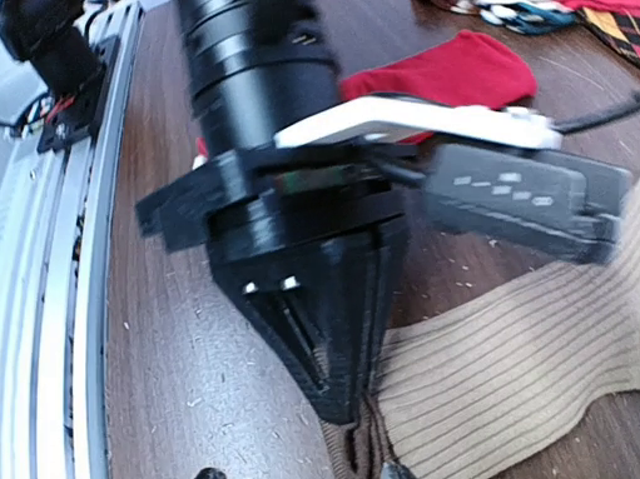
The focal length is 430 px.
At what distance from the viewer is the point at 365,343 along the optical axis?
0.150 m

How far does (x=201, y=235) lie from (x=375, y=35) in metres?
0.281

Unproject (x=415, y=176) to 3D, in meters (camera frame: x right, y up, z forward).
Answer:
(0.028, 0.018, 0.123)

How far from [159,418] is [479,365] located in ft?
0.496

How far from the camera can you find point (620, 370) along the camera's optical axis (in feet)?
0.506

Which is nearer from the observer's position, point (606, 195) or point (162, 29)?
point (606, 195)

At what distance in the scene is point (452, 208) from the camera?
102 millimetres

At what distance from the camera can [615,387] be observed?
15.2 centimetres

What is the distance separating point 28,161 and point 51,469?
294mm

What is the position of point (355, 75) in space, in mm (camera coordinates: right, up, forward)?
(25, 111, 275)

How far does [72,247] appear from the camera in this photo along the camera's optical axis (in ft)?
0.864

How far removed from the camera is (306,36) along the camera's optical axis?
0.476 ft

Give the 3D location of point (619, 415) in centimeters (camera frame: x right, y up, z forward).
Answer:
(13.3, -7.5, 14.5)

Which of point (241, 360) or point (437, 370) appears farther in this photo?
point (241, 360)

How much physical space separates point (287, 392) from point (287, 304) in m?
0.045

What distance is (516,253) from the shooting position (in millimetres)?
199

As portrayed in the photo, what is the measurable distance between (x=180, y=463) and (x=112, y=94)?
34.7cm

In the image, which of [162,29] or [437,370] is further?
[162,29]

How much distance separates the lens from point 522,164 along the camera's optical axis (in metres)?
0.089

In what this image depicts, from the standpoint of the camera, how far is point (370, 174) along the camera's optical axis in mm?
137

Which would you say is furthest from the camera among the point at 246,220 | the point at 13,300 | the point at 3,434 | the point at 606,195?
the point at 13,300

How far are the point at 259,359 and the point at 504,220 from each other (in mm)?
138

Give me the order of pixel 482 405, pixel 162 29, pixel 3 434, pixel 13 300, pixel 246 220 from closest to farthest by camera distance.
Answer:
pixel 246 220 < pixel 482 405 < pixel 3 434 < pixel 13 300 < pixel 162 29
